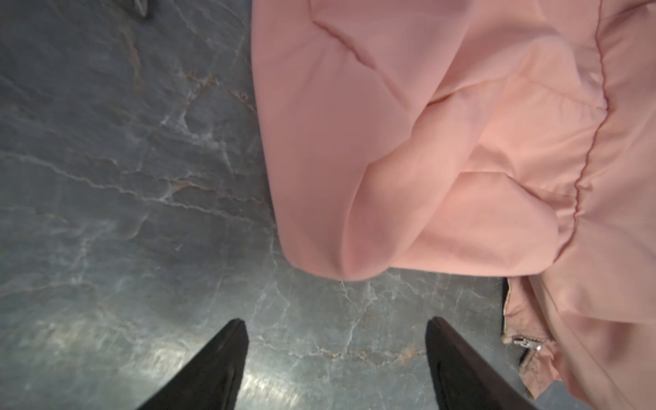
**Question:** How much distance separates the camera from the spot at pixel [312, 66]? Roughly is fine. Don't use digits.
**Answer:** One hundred seventeen millimetres

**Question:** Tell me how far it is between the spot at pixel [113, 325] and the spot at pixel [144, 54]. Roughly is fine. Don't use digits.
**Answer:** One hundred twelve millimetres

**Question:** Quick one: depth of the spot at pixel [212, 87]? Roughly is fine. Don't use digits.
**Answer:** One hundred eleven millimetres

